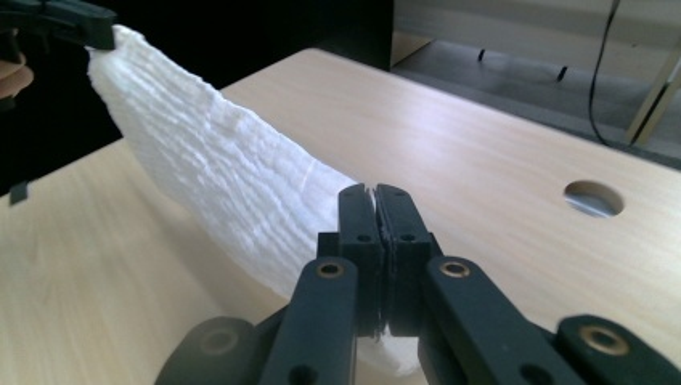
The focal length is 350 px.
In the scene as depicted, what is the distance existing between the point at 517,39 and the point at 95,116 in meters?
1.43

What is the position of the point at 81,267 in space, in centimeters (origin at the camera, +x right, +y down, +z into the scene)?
(-27.1, 7.9, 36.3)

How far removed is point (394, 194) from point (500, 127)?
38.9cm

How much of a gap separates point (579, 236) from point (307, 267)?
325 millimetres

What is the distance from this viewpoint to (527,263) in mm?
296

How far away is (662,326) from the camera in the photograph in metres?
0.25

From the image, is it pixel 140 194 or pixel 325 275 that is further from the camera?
pixel 140 194

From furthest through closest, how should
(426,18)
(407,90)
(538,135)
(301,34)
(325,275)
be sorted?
(426,18), (301,34), (407,90), (538,135), (325,275)

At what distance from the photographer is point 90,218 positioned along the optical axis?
0.42m

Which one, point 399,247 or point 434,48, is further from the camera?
point 434,48

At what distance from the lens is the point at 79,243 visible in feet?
1.28

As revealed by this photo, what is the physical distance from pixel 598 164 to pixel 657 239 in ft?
0.33

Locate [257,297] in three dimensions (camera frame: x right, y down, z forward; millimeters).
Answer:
(-72, 93, 307)

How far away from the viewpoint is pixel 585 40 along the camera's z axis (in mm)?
1185

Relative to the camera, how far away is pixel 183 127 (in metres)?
0.22

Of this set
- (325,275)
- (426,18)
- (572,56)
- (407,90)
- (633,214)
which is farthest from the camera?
(426,18)

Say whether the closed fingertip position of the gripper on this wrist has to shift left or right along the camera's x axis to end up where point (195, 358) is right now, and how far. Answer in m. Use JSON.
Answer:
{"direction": "left", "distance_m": 0.030}

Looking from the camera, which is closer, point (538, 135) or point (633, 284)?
point (633, 284)

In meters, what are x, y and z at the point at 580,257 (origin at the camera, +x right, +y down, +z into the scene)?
(0.204, 0.056, 0.293)

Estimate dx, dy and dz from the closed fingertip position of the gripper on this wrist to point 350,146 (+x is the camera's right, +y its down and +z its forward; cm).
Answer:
(0.5, -6.4, 33.4)

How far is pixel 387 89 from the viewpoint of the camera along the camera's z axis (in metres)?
0.54

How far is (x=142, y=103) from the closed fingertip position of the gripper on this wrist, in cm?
19.3

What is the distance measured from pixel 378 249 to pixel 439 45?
7.404 feet

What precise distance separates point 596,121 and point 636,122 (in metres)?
0.15

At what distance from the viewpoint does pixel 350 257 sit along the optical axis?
7.7 centimetres

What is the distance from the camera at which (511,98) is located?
1.59 meters

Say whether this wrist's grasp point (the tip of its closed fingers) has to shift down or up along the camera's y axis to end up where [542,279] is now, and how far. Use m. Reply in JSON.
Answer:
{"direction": "down", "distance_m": 0.066}
